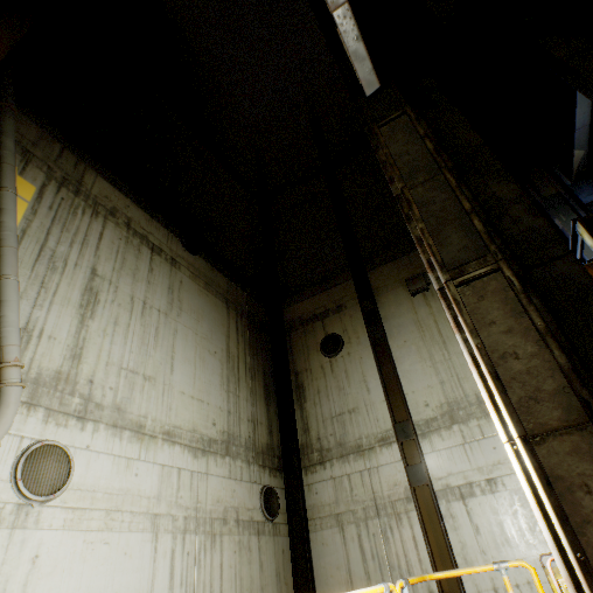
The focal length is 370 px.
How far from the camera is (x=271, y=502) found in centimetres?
942

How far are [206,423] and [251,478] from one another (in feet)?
6.39

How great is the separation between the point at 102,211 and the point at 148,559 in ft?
22.5

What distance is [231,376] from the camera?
10.2 metres

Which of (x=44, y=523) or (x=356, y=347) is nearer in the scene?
(x=44, y=523)

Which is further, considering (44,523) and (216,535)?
(216,535)

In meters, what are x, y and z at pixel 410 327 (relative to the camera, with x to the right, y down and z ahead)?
(3.37, 0.92, 10.91)

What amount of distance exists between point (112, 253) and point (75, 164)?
2.16 m

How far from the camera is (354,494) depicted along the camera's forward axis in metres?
9.46

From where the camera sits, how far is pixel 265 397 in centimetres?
1131

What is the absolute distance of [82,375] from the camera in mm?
6445

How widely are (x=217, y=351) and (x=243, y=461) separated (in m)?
2.84

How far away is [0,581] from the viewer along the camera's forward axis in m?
4.48

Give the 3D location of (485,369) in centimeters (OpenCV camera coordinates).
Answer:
(157, 61, 306)

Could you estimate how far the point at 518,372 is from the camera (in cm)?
297

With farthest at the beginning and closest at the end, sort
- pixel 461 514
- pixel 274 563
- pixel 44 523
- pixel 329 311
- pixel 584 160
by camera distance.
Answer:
1. pixel 329 311
2. pixel 274 563
3. pixel 461 514
4. pixel 584 160
5. pixel 44 523

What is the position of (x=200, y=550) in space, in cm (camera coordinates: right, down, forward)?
(-181, 480, 708)

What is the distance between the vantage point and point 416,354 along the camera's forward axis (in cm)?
1042

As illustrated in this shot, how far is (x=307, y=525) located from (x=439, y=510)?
3.42 m

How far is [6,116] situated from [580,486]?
8836 millimetres

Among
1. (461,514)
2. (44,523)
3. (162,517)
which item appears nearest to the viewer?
(44,523)

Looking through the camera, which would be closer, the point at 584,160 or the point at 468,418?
the point at 584,160

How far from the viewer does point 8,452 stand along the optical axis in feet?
16.7
